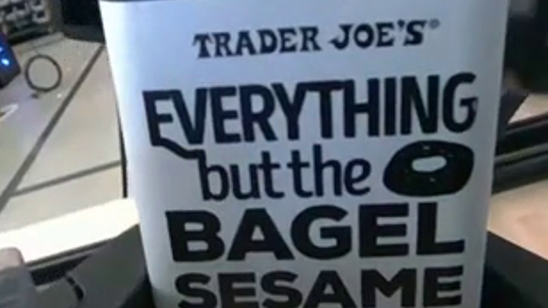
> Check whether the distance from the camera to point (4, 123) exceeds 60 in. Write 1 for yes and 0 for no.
1
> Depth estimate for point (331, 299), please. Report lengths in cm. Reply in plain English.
Relative to the camera, point (331, 299) sits at a depth of 7.4 cm.
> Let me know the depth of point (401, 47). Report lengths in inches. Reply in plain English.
The distance from the camera to point (401, 47) is 2.4 in.
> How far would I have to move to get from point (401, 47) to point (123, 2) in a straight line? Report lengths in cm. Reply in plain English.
The 3D distance between point (401, 47) and point (123, 2) comes to 3.0 cm.
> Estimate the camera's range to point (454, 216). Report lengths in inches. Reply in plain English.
Seen from the camera, point (454, 216) lies at a depth of 2.7 in.
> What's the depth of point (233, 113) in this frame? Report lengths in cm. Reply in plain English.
From the lens, point (233, 113) is about 6.4 cm away.
